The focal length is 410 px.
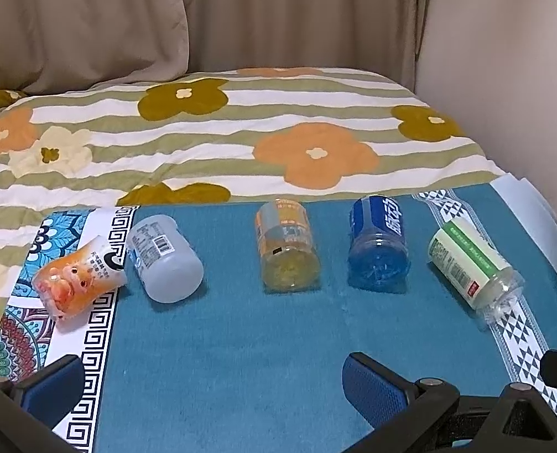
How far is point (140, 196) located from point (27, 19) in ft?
3.21

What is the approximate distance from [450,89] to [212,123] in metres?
0.84

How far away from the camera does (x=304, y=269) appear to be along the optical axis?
0.40 m

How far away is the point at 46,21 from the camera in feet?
3.76

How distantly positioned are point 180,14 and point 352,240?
1.09 meters

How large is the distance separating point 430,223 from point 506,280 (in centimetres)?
15.6

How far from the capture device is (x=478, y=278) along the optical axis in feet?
1.24

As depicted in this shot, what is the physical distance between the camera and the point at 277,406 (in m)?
0.32

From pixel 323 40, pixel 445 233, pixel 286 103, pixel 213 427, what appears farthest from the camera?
pixel 323 40

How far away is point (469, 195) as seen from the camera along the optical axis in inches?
22.55

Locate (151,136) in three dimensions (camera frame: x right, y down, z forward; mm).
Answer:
(-322, -237, 1015)

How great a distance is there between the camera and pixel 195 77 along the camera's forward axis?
1.27 metres

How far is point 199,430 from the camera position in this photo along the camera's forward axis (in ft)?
0.99

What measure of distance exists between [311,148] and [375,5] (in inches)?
32.87

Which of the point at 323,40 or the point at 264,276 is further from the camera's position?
the point at 323,40

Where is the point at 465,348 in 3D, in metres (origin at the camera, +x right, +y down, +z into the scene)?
(0.192, 0.115, 0.372)

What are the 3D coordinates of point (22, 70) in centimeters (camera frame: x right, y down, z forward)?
(-95.6, -63.9, 129.6)

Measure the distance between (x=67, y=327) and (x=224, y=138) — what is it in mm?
713

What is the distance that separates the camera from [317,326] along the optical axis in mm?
386

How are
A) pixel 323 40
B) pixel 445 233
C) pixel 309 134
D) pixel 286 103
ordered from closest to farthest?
pixel 445 233
pixel 309 134
pixel 286 103
pixel 323 40

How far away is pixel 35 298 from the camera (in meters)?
0.39

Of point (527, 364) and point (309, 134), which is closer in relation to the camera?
point (527, 364)
